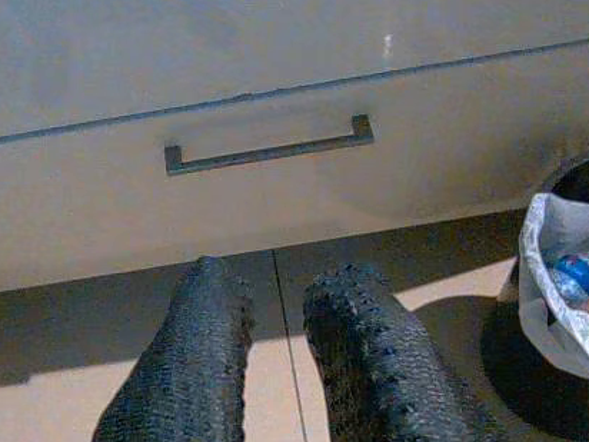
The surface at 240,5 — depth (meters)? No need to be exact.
about 0.43 meters
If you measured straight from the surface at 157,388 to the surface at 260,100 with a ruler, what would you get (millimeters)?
about 467 millimeters
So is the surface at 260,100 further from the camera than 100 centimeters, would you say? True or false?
false
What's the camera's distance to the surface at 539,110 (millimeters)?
about 596 millimeters
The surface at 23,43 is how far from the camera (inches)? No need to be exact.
about 17 inches
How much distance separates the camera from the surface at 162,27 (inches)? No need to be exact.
about 17 inches
